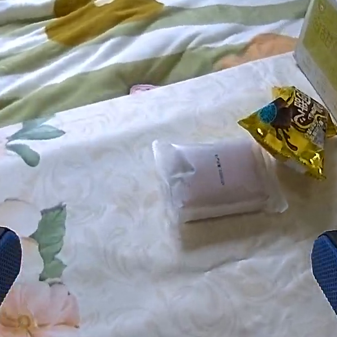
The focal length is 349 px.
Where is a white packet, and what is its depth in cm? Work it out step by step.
Location: (219, 178)
Endpoints: (165, 182), (268, 170)
Size in the image = sqrt((268 - 165)^2 + (182 - 170)^2) = 104 px
Real size: about 9.2 cm
Distance from the camera = focal length * real size / size in the image = 349 * 9.2 / 104 = 30.9 cm
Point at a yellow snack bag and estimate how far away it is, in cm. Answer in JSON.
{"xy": [293, 129], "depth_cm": 29.7}
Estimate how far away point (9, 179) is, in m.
0.31
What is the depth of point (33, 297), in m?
0.25
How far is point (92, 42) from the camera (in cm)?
66.7
